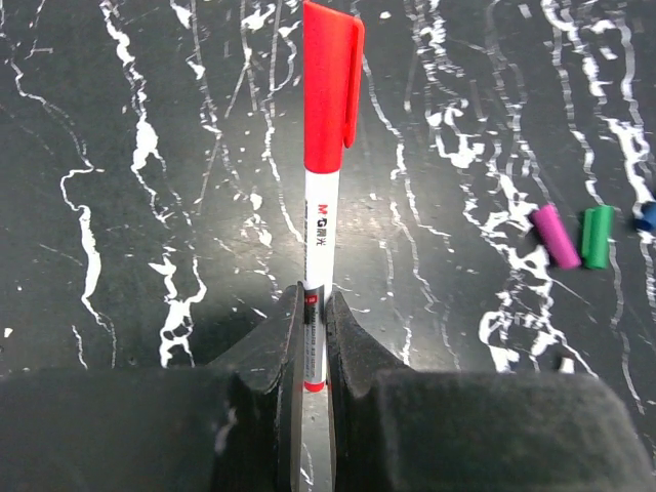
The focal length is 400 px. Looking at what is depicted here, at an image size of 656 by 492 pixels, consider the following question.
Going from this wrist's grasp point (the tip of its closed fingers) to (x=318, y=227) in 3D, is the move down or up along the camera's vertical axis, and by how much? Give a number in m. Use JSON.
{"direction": "up", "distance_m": 0.025}

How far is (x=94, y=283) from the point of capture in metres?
0.21

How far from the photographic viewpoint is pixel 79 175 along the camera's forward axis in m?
0.21

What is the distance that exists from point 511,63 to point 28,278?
1.045 feet

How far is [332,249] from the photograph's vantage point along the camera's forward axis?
5.09 inches

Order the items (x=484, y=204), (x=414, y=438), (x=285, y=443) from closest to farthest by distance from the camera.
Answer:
(x=414, y=438)
(x=285, y=443)
(x=484, y=204)

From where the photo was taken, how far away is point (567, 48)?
0.28 metres

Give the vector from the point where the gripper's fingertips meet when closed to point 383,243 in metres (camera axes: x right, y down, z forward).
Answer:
(0.039, -0.022, 0.091)

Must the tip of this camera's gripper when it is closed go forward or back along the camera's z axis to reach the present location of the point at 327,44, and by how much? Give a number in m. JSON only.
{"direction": "back", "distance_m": 0.056}

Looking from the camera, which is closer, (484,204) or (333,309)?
(333,309)

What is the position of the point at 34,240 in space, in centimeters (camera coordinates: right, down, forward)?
(-14.9, -0.4, 20.7)

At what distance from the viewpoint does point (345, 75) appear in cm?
9.8

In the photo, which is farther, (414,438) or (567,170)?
(567,170)

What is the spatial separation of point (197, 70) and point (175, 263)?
0.367ft

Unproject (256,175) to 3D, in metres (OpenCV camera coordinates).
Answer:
(-0.037, -0.042, 0.230)

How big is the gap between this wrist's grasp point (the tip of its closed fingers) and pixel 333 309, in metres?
0.03

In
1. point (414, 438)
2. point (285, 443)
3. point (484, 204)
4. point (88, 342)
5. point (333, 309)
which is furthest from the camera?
point (484, 204)

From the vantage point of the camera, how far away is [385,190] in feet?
0.80

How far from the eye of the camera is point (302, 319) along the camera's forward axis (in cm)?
13.9

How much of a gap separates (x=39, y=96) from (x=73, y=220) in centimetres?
7.0

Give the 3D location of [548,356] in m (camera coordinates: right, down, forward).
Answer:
(0.145, 0.068, 0.253)

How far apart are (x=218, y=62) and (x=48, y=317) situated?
6.58 inches

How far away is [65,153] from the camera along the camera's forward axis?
0.700 ft

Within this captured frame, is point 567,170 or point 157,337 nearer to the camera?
point 157,337

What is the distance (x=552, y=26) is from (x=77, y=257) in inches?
13.27

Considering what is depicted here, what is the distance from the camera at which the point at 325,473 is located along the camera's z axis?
8.74 inches

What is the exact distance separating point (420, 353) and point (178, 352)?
0.14 meters
